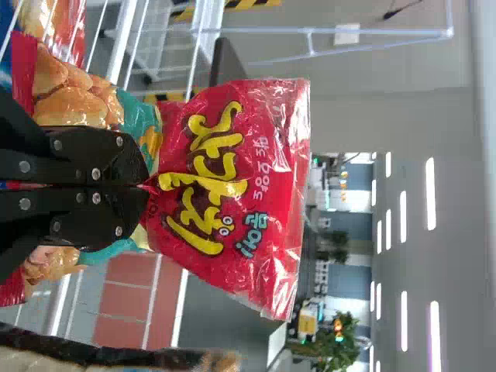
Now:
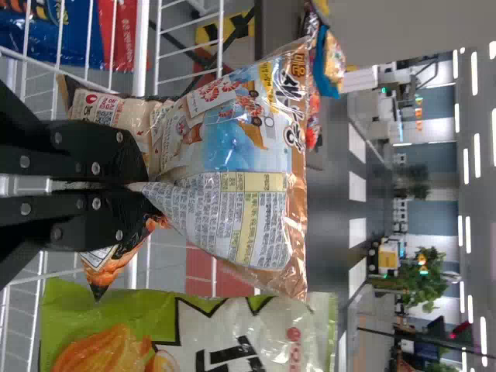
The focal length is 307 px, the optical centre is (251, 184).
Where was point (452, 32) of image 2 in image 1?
[373, 138]
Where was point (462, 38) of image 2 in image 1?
[380, 144]
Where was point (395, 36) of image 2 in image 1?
[328, 132]
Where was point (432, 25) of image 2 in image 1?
[357, 131]
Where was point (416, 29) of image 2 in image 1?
[345, 131]
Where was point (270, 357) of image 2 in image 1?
out of view
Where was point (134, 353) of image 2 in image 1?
out of view
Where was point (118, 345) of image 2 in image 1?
out of view
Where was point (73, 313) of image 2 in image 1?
out of view
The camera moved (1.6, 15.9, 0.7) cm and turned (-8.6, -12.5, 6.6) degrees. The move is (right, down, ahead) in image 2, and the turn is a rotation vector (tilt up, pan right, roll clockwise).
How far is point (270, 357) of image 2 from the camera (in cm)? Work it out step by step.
Match in image 1: out of view, so can't triangulate
Estimated depth ≈ 20.6 cm
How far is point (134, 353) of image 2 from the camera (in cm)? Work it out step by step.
Match in image 1: out of view, so can't triangulate
Estimated depth ≈ 22.1 cm
